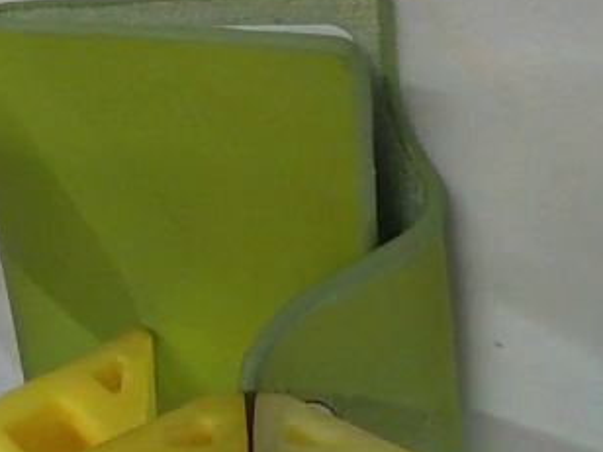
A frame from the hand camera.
**Question:** Which of these is closer to the viewer: point (445, 112) or point (63, 16)?
**Answer:** Point (445, 112), by the look of it.

**Question:** Which of point (18, 274) and the card holder seen at (175, 188) is at the greater distance from the camera?
**Answer:** The farther one is point (18, 274).

**Question:** how far is point (437, 276) from the card holder seen at (175, 188) in real life
**Answer:** approx 3.9 cm

**Question:** Estimate the real-world distance between point (143, 92) and point (102, 184).
**Answer:** Best guess: 1.9 cm.

**Question:** Given point (102, 184) and point (337, 155), return the one farther from the camera.
**Answer:** Point (102, 184) is deeper.

